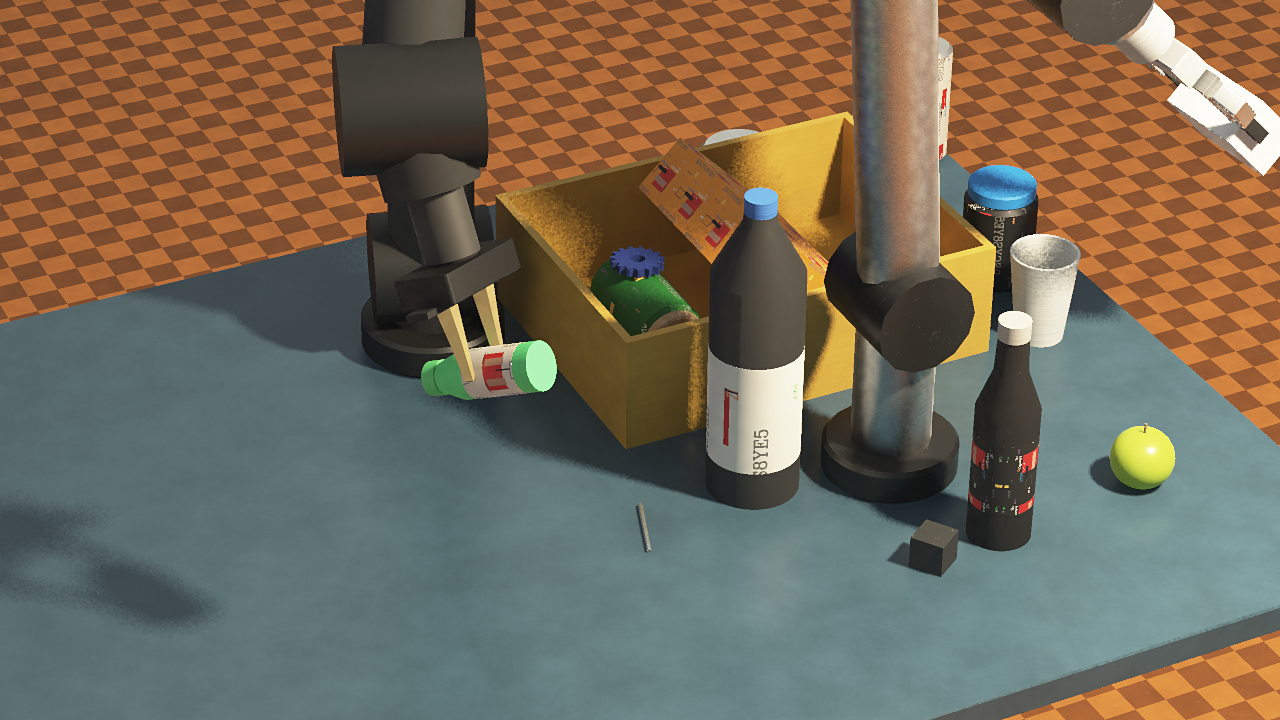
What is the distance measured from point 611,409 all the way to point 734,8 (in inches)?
90.35

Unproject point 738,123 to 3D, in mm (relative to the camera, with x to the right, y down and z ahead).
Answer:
(148, -355, 5182)

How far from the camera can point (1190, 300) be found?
477.5cm

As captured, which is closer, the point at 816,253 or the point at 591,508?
the point at 591,508

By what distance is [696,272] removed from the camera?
11.617 ft

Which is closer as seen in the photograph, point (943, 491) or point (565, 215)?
point (943, 491)

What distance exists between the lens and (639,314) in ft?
11.035

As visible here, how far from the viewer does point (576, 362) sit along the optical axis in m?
3.343

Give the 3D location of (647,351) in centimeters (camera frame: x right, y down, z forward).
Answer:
(0.7, -0.8, 323.0)

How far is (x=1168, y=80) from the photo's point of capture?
5306mm

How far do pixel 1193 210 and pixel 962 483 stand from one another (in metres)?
1.842

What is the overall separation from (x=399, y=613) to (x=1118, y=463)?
0.686 meters

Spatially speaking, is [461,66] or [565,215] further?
[565,215]

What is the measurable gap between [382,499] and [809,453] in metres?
0.408

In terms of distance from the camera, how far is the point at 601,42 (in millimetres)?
5395

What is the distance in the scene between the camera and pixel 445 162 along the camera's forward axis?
9.208 feet

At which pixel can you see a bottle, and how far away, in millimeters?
(755, 361), 3108 millimeters

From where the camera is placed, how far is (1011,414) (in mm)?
3069
